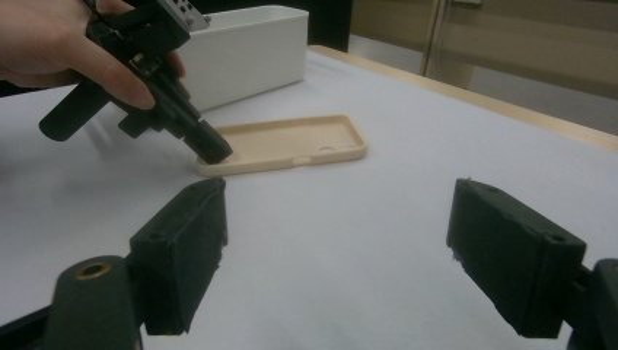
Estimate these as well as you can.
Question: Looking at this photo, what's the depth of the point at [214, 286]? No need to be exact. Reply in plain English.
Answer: That's 205 millimetres.

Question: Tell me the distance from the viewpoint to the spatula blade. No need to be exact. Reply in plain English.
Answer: I'd need a view that shows the spatula blade, and this one doesn't.

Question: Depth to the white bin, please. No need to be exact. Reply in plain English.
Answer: The depth is 410 millimetres.

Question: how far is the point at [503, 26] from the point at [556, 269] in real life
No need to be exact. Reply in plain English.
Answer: About 1710 millimetres.

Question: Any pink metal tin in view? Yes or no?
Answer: no

